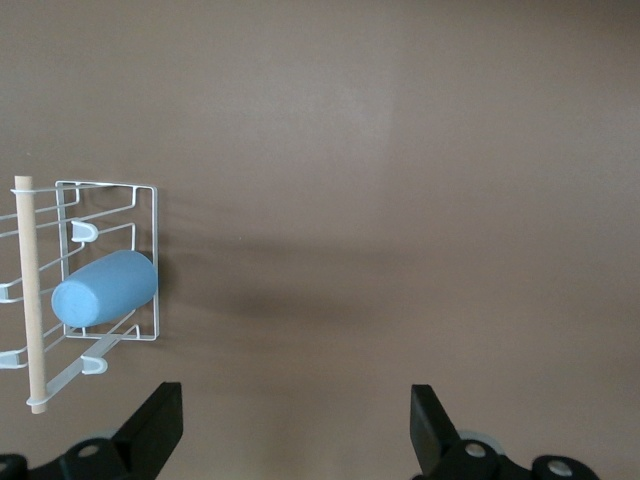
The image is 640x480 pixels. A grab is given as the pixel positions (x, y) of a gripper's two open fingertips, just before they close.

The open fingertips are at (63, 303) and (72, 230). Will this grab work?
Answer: No

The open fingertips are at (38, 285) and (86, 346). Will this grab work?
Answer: No

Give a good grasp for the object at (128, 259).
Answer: [[72, 262], [122, 323]]

